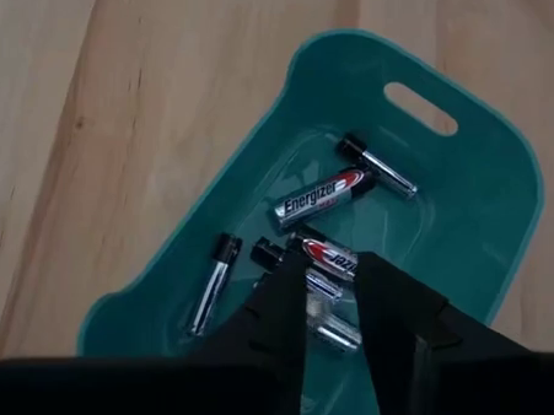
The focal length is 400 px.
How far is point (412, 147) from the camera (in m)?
0.178
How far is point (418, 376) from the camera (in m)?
0.063
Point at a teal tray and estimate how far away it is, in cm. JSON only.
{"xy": [453, 235], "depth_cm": 17.5}
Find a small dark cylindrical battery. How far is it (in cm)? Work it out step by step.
Location: (315, 199)
Edges: (274, 217), (371, 173)
Size in the image = sqrt((371 - 274)^2 + (217 - 173)^2) = 107 px
Real size ≈ 5.0 cm
Depth = focal length * real size / size in the image = 400 * 5.0 / 107 = 18.7 cm
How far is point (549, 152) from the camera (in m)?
0.219
